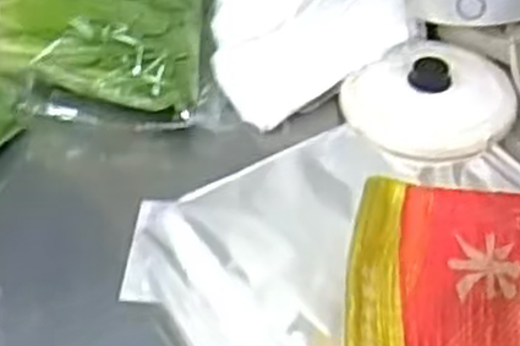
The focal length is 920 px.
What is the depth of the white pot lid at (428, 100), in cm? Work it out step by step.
Endpoints: (339, 101), (517, 101)
True span ≈ 14.9 cm
Span in the image = 517 − 339 = 178 px
Distance = focal length × true span ÷ span in the image = 920 × 14.9 ÷ 178 = 77.0 cm
